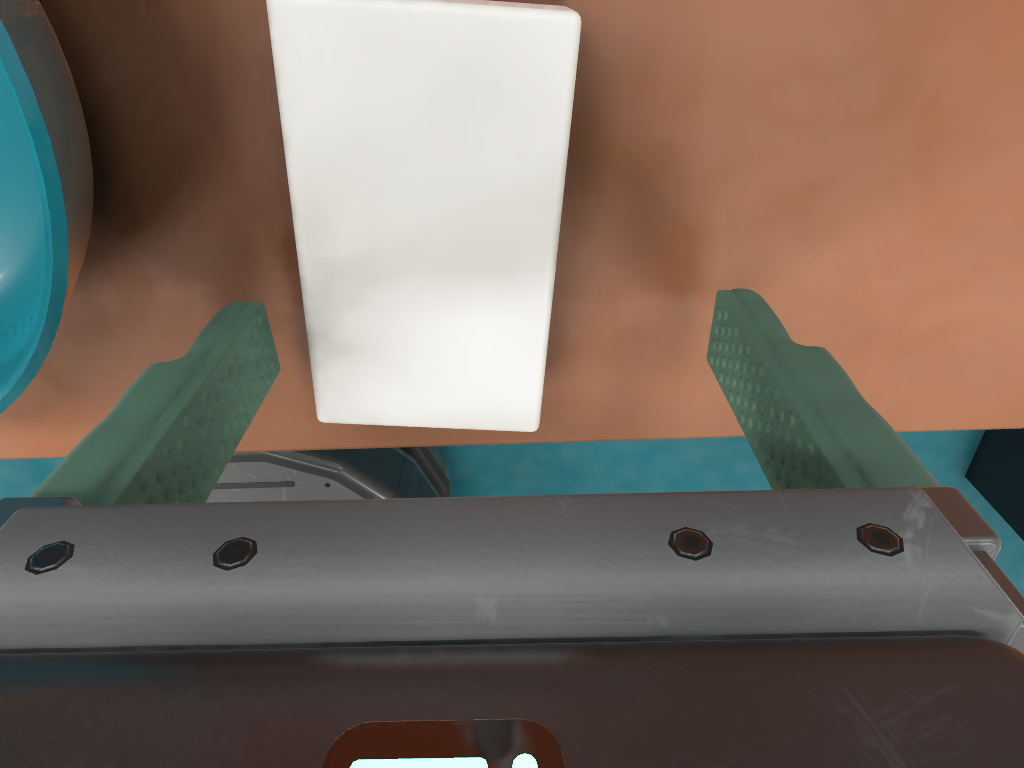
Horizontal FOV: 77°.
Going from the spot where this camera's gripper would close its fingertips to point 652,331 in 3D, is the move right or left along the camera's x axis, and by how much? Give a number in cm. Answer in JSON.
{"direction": "right", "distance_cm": 4.6}

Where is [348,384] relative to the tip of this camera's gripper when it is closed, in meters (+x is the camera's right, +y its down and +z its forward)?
(-0.037, 0.014, 0.003)

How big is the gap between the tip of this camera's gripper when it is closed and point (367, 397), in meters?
0.037

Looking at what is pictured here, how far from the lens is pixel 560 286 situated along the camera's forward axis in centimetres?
17.8

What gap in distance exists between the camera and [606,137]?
0.157 metres

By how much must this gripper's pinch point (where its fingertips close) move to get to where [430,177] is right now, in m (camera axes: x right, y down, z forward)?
(-0.012, -0.031, -0.025)

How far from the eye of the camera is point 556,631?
0.063 meters

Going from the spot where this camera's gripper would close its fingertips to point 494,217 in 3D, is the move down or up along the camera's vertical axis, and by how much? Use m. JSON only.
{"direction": "up", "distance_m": 0.023}

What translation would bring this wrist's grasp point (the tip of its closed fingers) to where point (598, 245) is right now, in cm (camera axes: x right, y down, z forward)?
(2.8, -2.3, 0.8)

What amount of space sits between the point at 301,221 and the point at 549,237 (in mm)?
55

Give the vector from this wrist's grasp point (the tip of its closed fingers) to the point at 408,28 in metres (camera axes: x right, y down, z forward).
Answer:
(-0.014, -0.054, -0.040)

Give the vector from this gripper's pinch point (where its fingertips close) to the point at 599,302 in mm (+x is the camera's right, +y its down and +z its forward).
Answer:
(30, -9, 17)

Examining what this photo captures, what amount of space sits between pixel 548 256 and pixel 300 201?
56 mm

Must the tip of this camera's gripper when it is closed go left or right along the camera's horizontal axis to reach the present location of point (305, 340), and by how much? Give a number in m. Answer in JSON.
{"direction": "left", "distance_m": 0.054}

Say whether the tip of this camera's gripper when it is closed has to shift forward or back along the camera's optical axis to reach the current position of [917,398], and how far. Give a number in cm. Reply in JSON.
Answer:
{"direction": "forward", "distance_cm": 3.6}

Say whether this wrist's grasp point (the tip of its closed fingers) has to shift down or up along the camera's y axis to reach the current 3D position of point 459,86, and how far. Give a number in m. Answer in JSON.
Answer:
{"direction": "up", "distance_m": 0.046}

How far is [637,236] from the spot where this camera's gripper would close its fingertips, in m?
0.047

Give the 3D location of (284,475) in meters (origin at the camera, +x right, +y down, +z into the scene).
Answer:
(-0.318, 0.128, 0.900)

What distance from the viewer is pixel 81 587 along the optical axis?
2.68 inches

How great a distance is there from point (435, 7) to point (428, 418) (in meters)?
0.095
